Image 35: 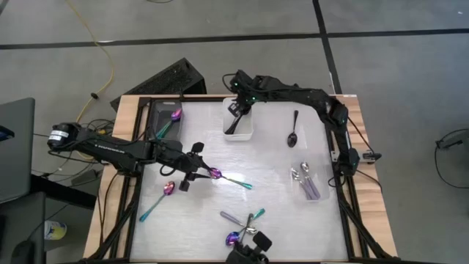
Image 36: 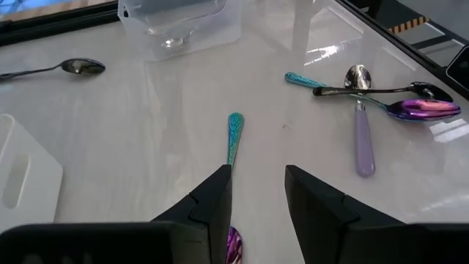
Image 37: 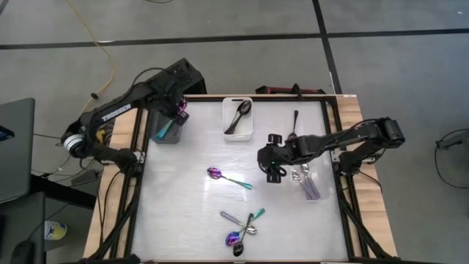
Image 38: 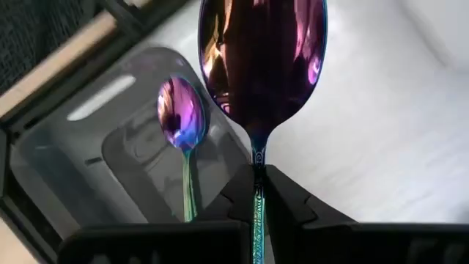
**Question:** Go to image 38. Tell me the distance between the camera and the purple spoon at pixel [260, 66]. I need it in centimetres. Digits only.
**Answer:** 9.1

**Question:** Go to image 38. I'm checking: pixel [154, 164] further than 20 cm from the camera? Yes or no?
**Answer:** yes

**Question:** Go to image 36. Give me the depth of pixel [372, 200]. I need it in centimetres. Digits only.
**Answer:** 24.3

